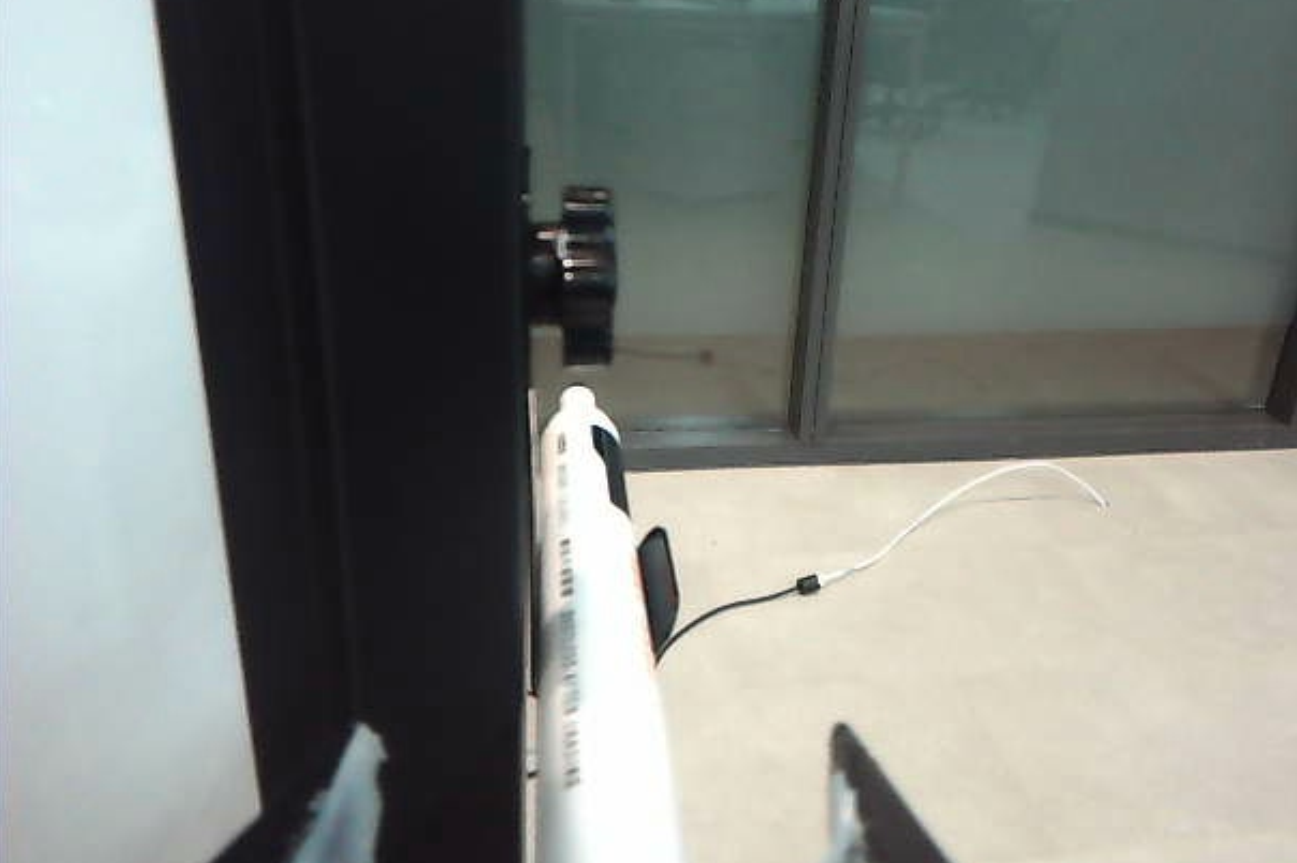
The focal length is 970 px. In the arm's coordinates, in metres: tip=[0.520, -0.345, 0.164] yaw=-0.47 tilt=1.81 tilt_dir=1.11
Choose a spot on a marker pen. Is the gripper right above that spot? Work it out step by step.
Marker pen: at (591, 664)
Going straight down, the gripper lands at: (601, 816)
Gap right in the image: about -0.004 m
Gap up in the image: about 0.023 m
Image right, in the arm's axes = (cos(yaw), sin(yaw)) = (cos(-0.47), sin(-0.47)) = (0.892, -0.453)
Image up, in the arm's axes = (-sin(yaw), cos(yaw)) = (0.453, 0.892)
Move = gap right * image right + gap up * image up = -0.004 * (0.892, -0.453) + 0.023 * (0.453, 0.892) = (0.007, 0.022) m
Target = tip + move = (0.520, -0.345) + (0.007, 0.022) = (0.527, -0.323) m
Distance to move = sqrt(0.007^2 + 0.022^2) = 0.023 m
Lined up (within 0.02 m)? 0.023 >= 0.02, so no
